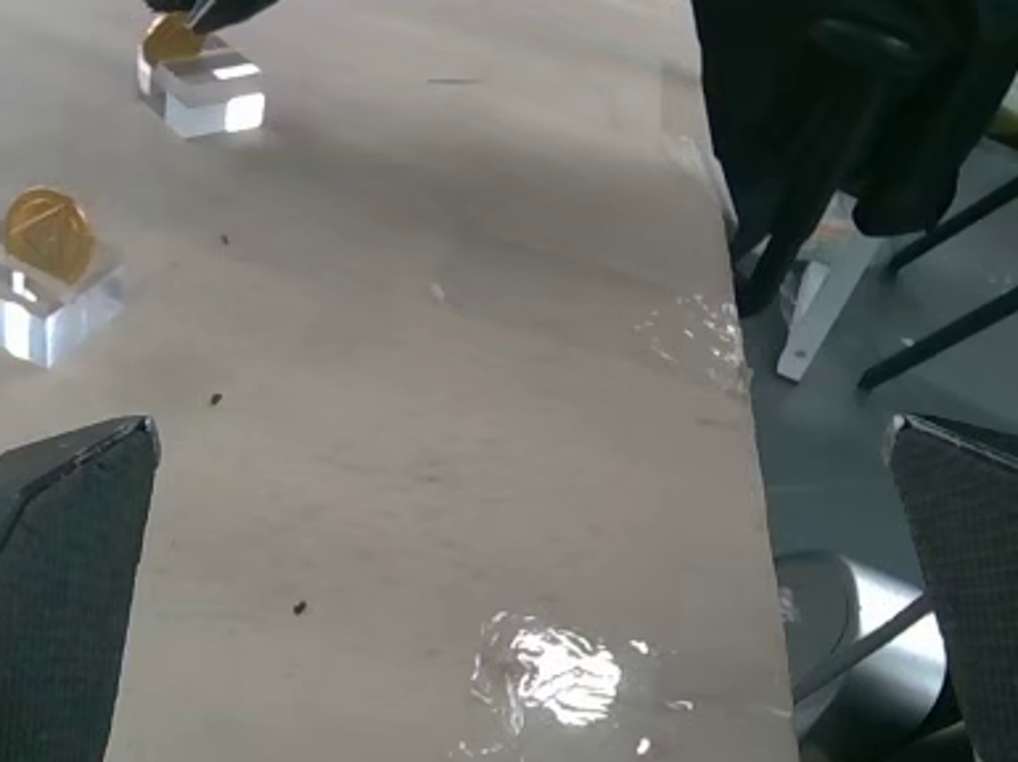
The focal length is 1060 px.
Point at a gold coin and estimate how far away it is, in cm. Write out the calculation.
Location: (48, 236)
Opposite edges: (8, 210), (91, 252)
Size in pixels = √((91 − 8)² + (252 − 210)²) = 93 px
Physical size ≈ 2.0 cm
Depth = focal length × physical size ÷ size in pixels = 1060 × 2.0 ÷ 93 = 22.8 cm
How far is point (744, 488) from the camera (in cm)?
25.0
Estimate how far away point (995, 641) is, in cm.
8.4
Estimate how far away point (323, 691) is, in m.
0.180
